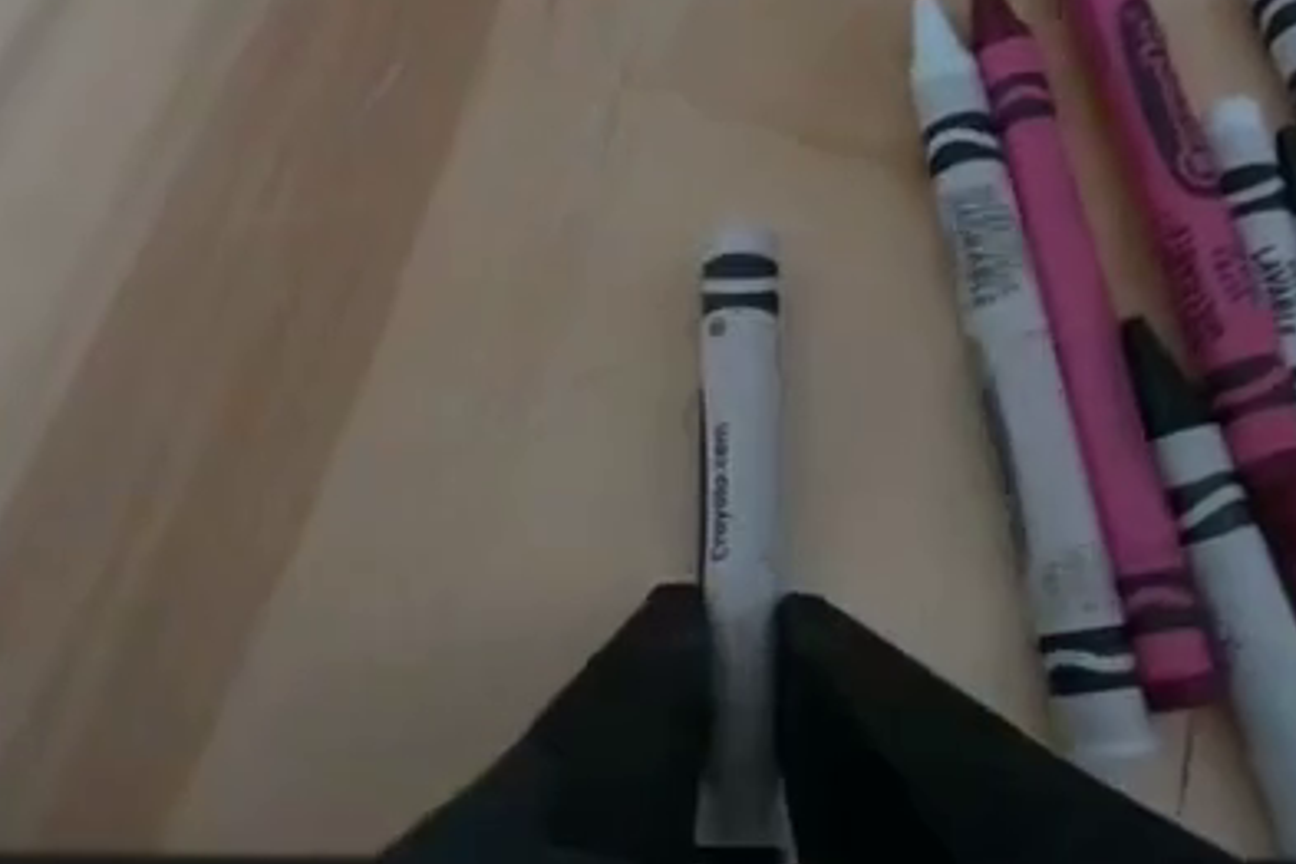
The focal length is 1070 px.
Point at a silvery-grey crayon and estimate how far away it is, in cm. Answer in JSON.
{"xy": [1076, 608], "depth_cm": 9.4}
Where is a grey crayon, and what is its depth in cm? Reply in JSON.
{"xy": [1274, 687], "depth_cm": 9.8}
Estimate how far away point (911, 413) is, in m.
0.101
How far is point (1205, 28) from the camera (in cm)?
12.1
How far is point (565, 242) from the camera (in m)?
0.102
